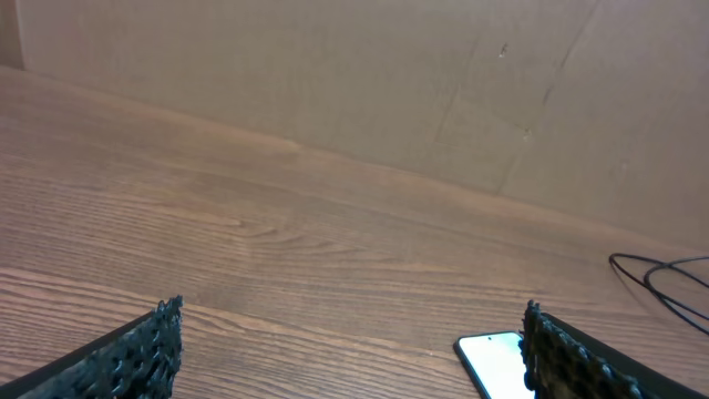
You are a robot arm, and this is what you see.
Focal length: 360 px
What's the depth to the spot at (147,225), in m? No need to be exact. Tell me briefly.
Measured from the camera, the spot at (147,225) is 0.35 m away.
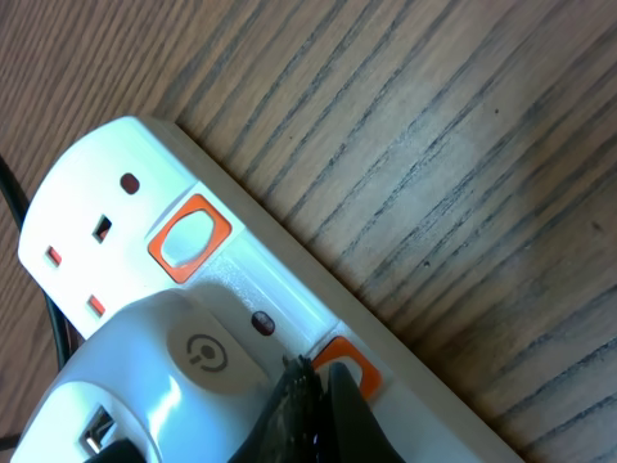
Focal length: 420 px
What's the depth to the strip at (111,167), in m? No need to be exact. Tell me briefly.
Measured from the camera, the strip at (111,167) is 0.12 m away.
